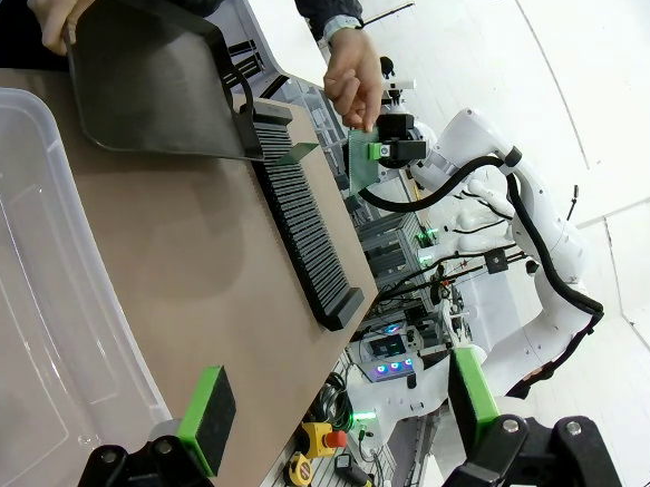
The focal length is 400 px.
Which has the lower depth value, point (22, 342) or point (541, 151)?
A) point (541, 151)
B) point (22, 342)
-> B
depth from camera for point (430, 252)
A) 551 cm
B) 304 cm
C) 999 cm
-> B
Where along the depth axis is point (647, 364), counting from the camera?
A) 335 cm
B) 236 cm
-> B
